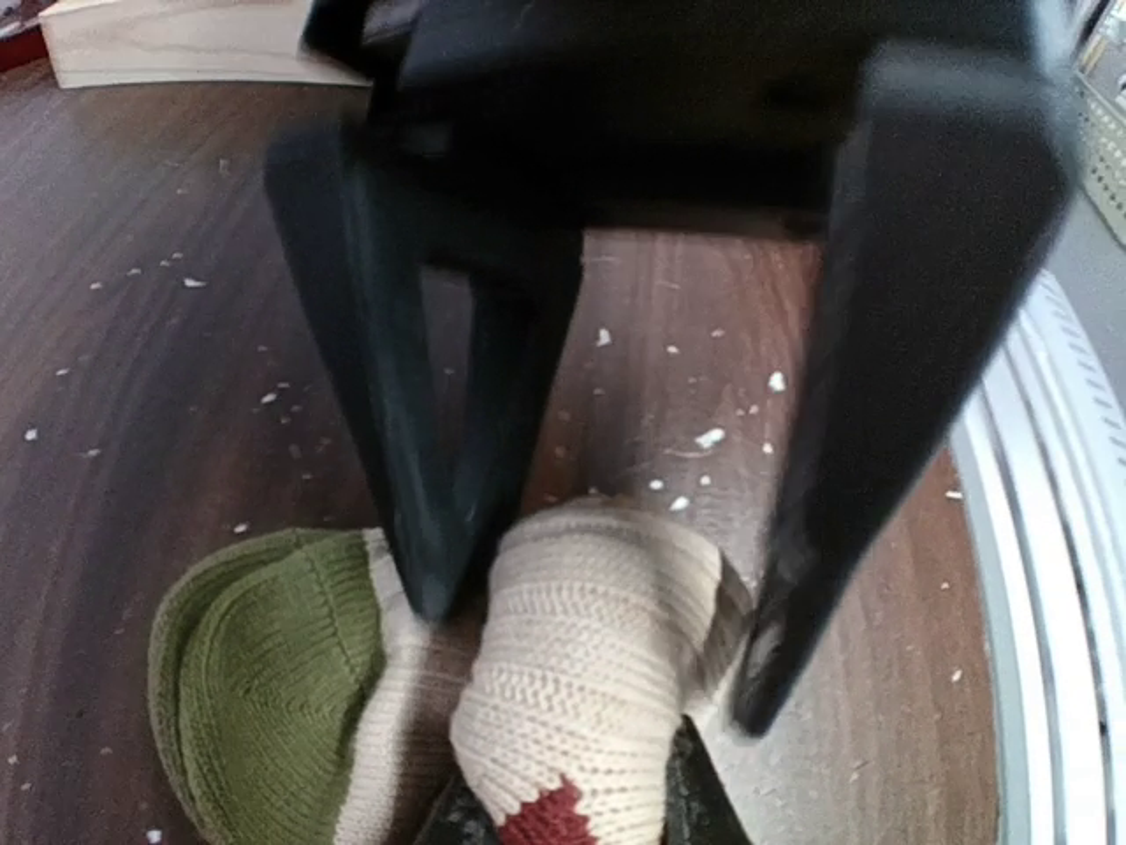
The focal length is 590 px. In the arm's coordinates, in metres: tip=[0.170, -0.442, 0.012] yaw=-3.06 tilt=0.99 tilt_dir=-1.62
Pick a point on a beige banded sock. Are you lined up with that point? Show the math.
Beige banded sock: at (616, 608)
Spot straight below the gripper: (584, 741)
Gap right in the picture ≈ -0.002 m
Gap up in the picture ≈ 0.016 m
Picture right, in the arm's axes = (cos(yaw), sin(yaw)) = (cos(-3.06), sin(-3.06)) = (-0.997, -0.082)
Picture up, in the arm's axes = (-sin(yaw), cos(yaw)) = (0.082, -0.997)
Move = gap right × picture right + gap up × picture up = -0.002 × (-0.997, -0.082) + 0.016 × (0.082, -0.997) = (0.003, -0.016) m
Target = tip + move = (0.170, -0.442) + (0.003, -0.016) = (0.173, -0.458) m
Length of the move = √(0.003² + (-0.016)²) = 0.016 m
Lined up (within 0.02 m)? 0.016 < 0.02, so yes
